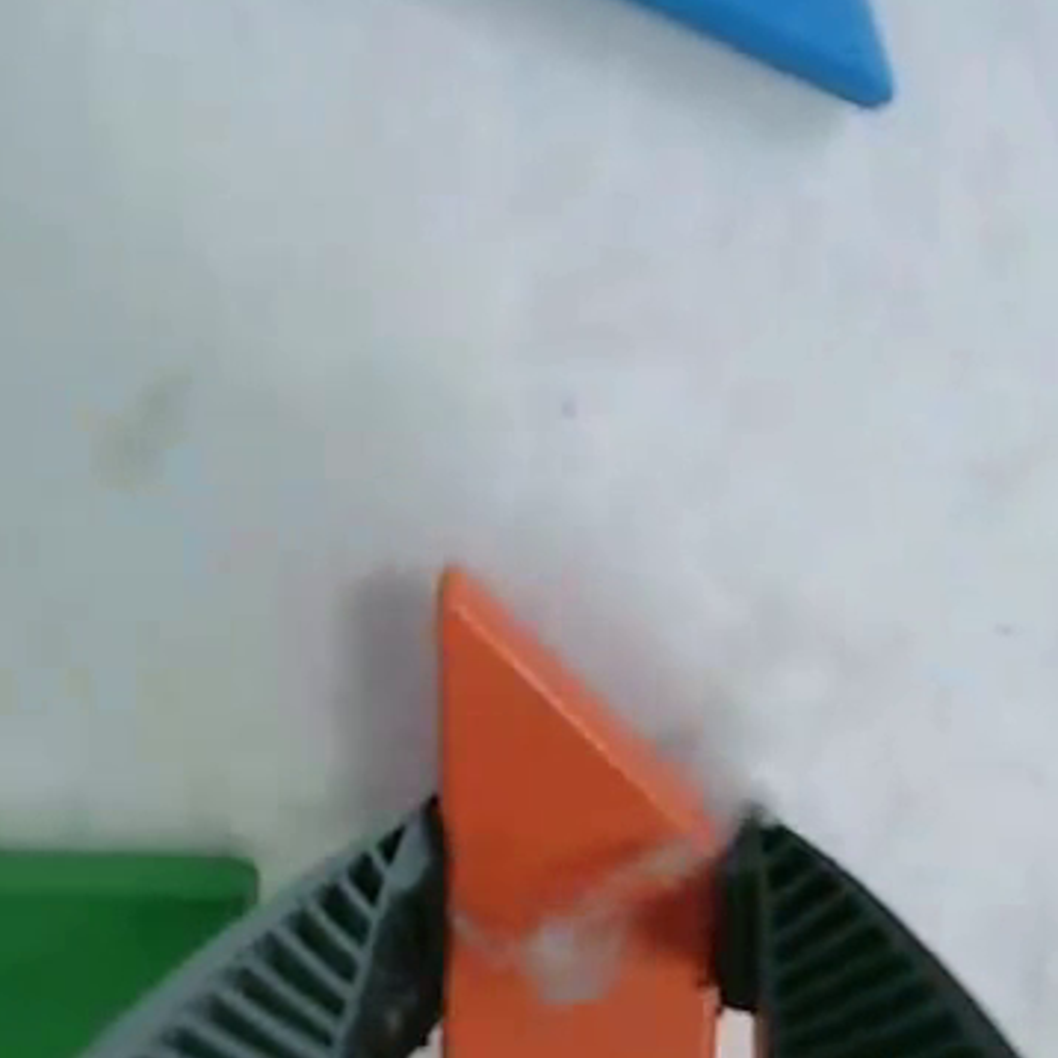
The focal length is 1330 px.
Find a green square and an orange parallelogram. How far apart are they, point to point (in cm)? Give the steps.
Green square: at (1, 953), depth ≈ 12.0 cm
Orange parallelogram: at (583, 1003), depth ≈ 11.5 cm
Offset in the image plane ≈ 5.2 cm
Depth offset = 12.0 - 11.5 = 0.5 cm
Distance = √(offset in the image plane² + depth offset²) = √(5.2² + 0.5²) = 5.2 cm
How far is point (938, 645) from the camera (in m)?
0.120
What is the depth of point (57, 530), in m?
0.115
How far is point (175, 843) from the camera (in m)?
0.124
